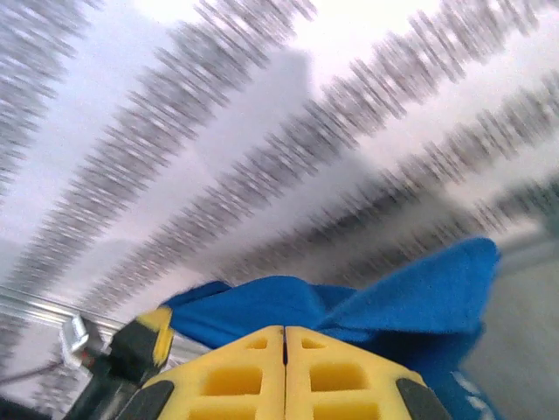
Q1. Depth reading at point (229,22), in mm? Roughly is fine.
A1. 290

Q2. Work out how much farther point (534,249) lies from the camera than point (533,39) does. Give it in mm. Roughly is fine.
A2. 188

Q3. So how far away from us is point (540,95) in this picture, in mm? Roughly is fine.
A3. 327

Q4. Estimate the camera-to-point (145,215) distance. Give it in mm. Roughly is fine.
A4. 499

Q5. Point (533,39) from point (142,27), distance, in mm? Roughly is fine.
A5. 334

